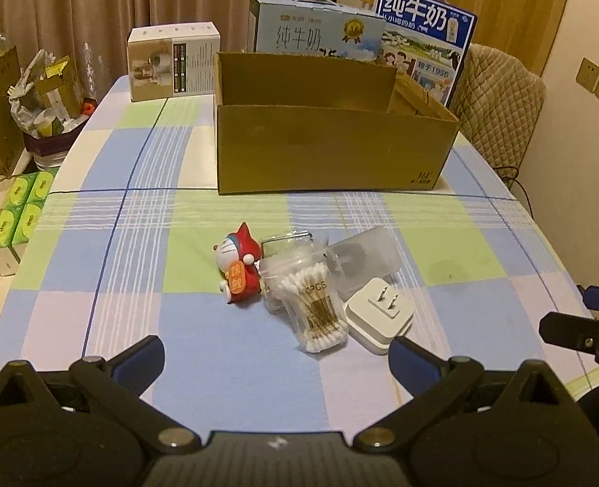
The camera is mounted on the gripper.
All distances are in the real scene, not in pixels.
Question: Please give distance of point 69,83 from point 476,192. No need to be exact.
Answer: 118 centimeters

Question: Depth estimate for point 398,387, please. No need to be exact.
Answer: 29 centimeters

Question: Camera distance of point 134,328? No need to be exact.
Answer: 29 centimeters

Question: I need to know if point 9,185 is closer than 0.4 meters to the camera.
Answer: nope

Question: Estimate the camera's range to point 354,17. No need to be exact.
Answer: 58 centimeters

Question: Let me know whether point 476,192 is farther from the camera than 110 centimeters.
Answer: nope

